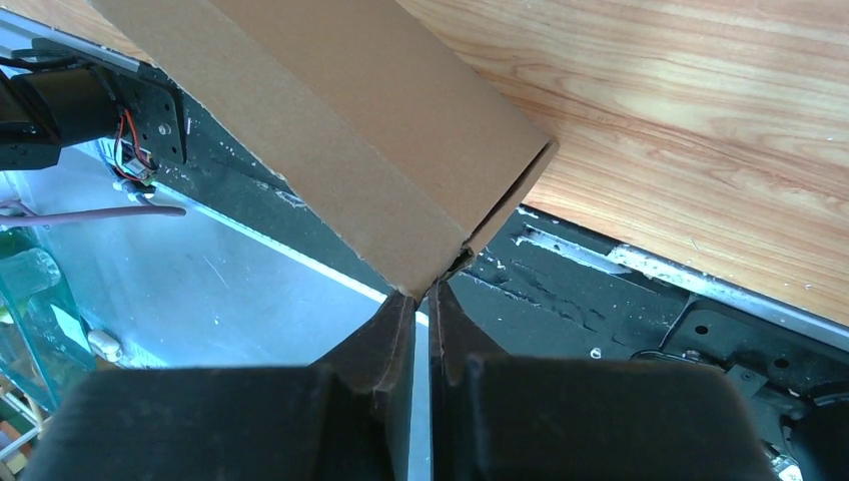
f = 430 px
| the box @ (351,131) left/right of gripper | left |
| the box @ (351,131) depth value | 14cm |
